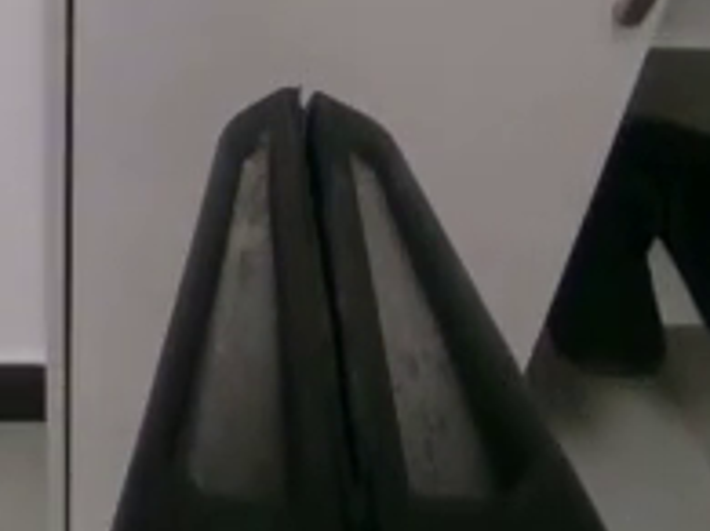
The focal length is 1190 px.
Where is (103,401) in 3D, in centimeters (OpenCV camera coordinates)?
(-14.7, 7.9, 68.8)

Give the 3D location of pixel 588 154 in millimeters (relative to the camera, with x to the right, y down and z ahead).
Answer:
(114, -57, 615)

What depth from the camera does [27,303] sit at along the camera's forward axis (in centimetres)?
105.0

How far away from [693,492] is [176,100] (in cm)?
68.1

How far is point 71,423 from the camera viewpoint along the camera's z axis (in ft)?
2.272

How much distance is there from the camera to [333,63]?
547mm

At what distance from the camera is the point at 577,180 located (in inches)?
24.68

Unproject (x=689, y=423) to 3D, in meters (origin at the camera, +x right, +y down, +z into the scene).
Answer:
(0.287, 0.136, 1.100)

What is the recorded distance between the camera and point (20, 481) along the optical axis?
3.621 feet

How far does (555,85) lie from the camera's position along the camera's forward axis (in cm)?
58.2

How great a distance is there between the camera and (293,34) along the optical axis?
53.1cm

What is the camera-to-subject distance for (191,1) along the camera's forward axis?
1.662 ft

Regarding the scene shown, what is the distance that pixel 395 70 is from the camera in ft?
1.823
